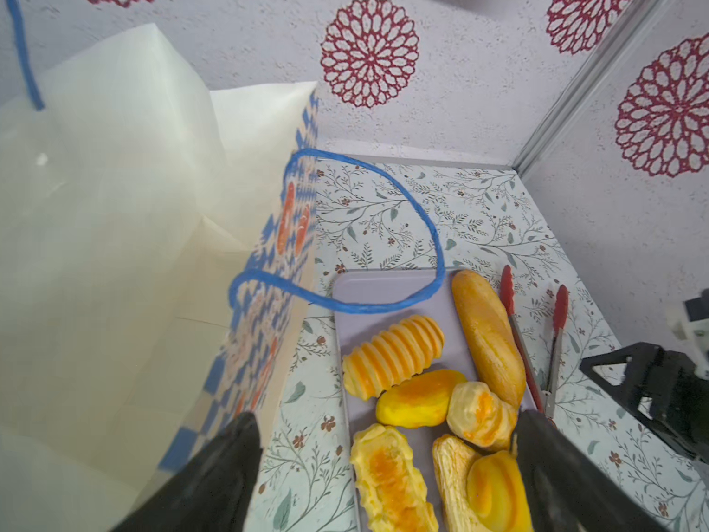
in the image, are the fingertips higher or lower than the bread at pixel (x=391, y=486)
higher
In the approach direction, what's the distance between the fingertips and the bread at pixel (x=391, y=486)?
118 millimeters
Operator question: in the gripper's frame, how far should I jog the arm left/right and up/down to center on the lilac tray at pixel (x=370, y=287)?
left 29 millimeters, then down 170 millimeters
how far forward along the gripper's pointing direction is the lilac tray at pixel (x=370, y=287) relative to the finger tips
341 millimeters
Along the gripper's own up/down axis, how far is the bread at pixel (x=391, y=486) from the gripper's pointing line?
down 248 millimeters
